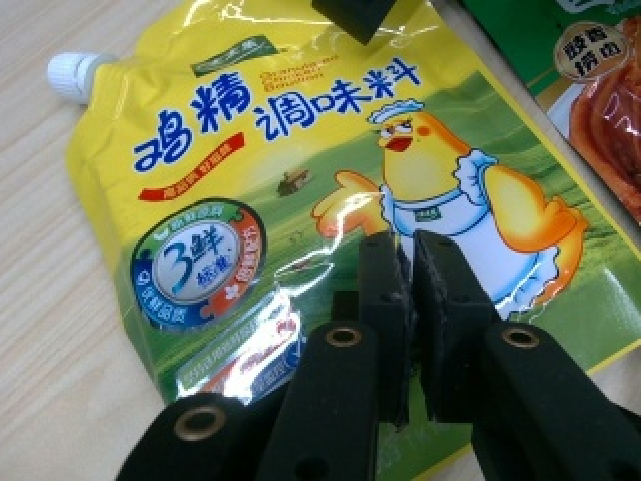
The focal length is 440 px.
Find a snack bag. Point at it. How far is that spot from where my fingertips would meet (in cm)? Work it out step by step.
Where the fingertips would meet: at (406, 265), depth ≈ 11.2 cm
Snack bag: at (277, 141), depth ≈ 13.8 cm
Forward = object depth − fingertip depth = 13.8 − 11.2 = 2.6 cm
Right of the fingertips ≈ -3.8 cm
Down from the fingertips ≈ -3.8 cm
Total distance = √(forward² + right² + down²) = √(2.6² + (-3.8)² + (-3.8)²) = 6.0 cm
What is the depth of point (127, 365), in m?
0.136
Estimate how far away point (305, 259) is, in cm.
11.7
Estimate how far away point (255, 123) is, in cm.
14.2
